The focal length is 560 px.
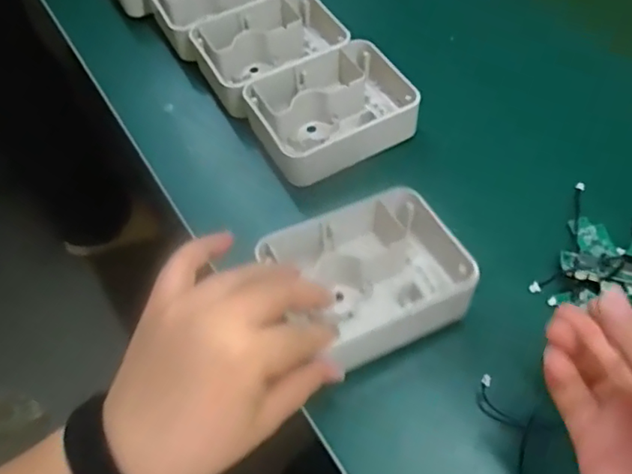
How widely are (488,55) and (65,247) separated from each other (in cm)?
94.2

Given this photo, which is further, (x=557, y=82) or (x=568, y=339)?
(x=557, y=82)

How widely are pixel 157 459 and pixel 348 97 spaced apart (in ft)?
1.056

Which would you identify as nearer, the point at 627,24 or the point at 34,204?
the point at 627,24

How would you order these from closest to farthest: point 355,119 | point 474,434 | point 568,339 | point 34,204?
point 568,339, point 474,434, point 355,119, point 34,204

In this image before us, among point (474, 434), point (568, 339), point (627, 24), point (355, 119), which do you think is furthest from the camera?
point (627, 24)

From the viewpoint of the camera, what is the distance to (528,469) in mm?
333

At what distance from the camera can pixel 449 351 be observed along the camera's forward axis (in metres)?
0.388

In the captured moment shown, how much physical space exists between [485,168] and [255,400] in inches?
20.89

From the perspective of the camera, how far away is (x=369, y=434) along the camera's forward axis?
357 millimetres

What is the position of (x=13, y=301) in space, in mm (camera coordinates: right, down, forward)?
(-625, 133, 1199)

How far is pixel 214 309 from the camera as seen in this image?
0.931ft

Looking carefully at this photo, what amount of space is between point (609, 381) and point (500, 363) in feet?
0.357

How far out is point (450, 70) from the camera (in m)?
0.693

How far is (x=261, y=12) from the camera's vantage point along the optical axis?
538mm

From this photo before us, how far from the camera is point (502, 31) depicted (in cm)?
68.7

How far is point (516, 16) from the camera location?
2.243ft

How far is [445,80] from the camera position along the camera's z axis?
69.5 cm

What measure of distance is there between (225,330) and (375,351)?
11.2cm

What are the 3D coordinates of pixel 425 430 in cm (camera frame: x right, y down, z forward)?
(7.1, 12.5, 35.9)

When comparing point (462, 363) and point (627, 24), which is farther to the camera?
point (627, 24)

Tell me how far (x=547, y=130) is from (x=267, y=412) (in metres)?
0.572

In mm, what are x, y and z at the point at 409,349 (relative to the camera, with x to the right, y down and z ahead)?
(66, 79, 388)
